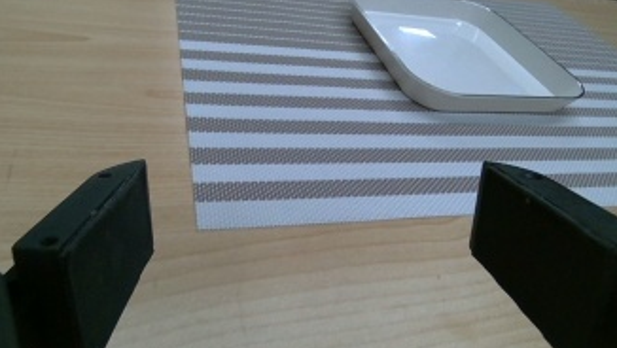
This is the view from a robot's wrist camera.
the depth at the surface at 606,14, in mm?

536 mm

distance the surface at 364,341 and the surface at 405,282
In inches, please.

1.4 in

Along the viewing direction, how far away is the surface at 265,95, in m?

0.246 m

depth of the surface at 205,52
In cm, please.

26.1 cm

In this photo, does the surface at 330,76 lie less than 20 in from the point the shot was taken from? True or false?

True

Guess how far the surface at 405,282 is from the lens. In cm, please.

18.1 cm

